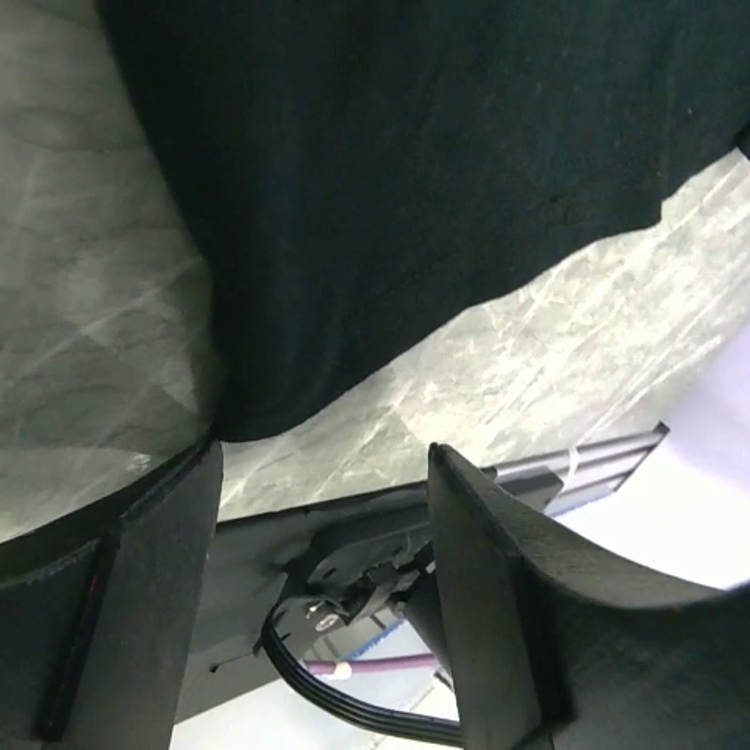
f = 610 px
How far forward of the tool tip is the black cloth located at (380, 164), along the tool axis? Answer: about 24 millimeters
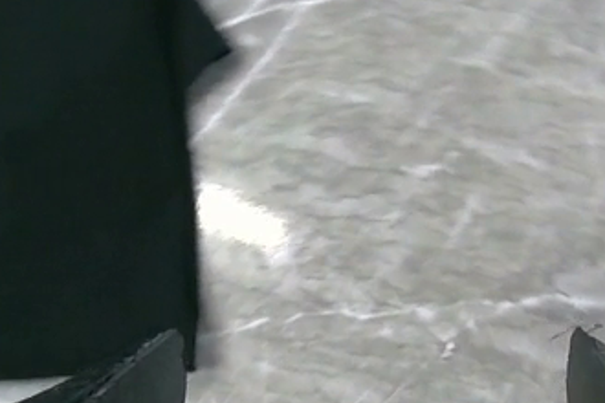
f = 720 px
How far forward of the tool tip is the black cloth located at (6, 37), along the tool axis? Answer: about 205 millimeters
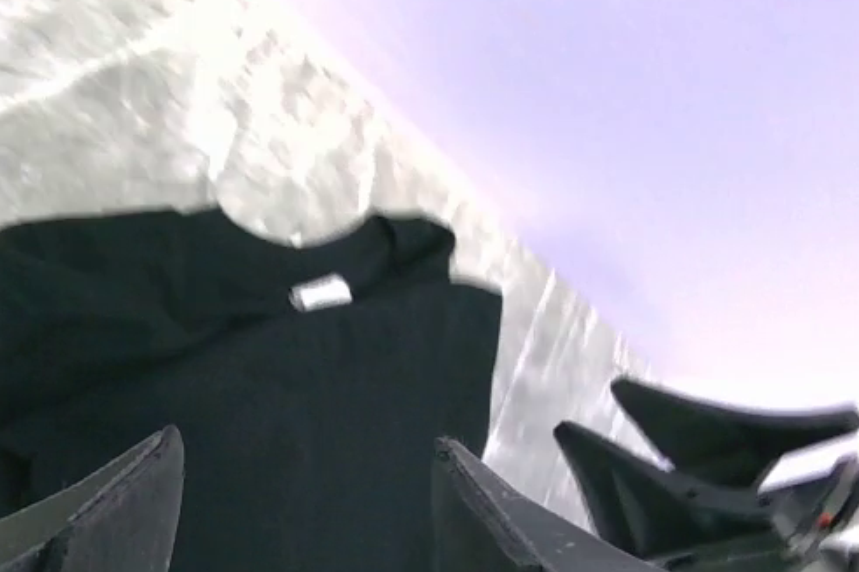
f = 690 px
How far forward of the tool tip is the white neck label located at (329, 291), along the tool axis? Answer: about 182 millimeters
